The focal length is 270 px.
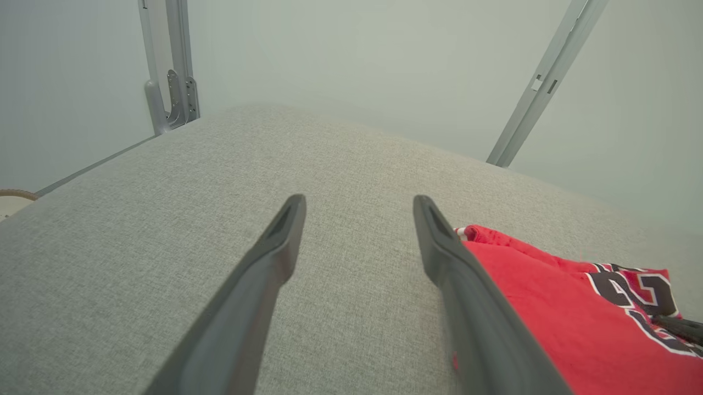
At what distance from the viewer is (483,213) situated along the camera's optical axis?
31.5cm

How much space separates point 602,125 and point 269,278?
0.922 m

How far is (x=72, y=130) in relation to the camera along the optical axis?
22.26 inches

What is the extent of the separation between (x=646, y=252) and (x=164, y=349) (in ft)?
1.701

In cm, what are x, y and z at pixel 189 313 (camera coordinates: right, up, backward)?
(-11.0, -8.4, -17.8)

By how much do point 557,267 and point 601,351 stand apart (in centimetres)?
8.5

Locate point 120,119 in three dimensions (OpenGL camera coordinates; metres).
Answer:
(-0.600, 0.181, -0.672)

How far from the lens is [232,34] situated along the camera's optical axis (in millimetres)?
745

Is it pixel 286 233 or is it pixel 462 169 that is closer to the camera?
pixel 286 233

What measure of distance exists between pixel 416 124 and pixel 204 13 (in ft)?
2.217

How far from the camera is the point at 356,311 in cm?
19.8

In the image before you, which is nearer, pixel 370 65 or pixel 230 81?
pixel 370 65

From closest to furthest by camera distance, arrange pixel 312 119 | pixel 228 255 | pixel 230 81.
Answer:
1. pixel 228 255
2. pixel 312 119
3. pixel 230 81

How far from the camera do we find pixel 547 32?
596 mm

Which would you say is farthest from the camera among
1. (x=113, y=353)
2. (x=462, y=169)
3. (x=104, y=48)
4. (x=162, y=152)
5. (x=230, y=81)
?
(x=230, y=81)

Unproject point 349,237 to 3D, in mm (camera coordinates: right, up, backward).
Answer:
(-2, -45, -247)

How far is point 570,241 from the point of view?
0.307 m

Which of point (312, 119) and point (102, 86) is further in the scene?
point (102, 86)

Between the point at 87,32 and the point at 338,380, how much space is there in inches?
31.48

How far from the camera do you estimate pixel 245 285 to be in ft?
0.221

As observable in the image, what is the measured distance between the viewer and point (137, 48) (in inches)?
25.70

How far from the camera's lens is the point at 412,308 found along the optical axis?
0.677 feet

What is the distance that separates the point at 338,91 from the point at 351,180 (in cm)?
53.0
